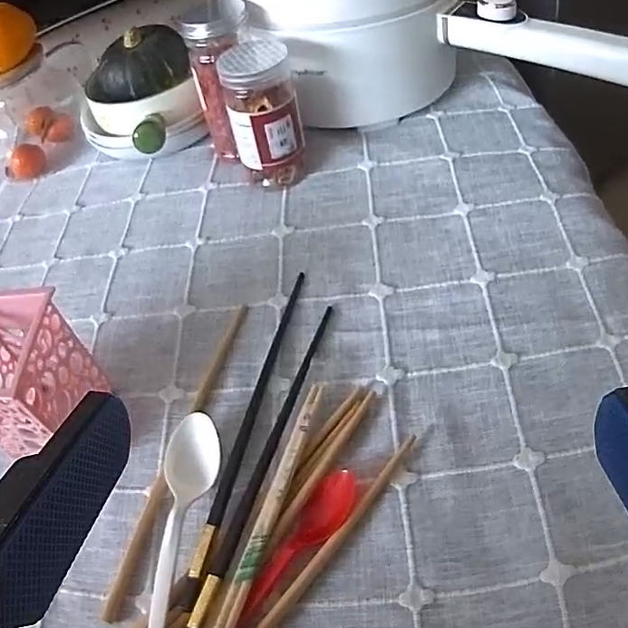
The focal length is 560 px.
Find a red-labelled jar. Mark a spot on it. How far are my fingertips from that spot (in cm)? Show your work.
Where the fingertips would meet: pixel (370, 388), depth ≈ 12.9 cm
Red-labelled jar: pixel (263, 114), depth ≈ 42.7 cm
Forward = object depth - fingertip depth = 42.7 - 12.9 = 29.8 cm
Right of the fingertips ≈ -8.2 cm
Down from the fingertips ≈ -13.1 cm
Straight-line distance = sqrt(forward^2 + right^2 + down^2) = sqrt(29.8^2 + (-8.2)^2 + (-13.1)^2) = 33.6 cm
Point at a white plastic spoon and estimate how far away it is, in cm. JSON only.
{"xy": [192, 453], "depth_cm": 30.2}
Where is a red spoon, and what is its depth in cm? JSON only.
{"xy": [328, 507], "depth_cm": 27.5}
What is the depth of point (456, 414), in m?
0.314
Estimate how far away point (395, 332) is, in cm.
36.4
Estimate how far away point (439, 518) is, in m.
0.267
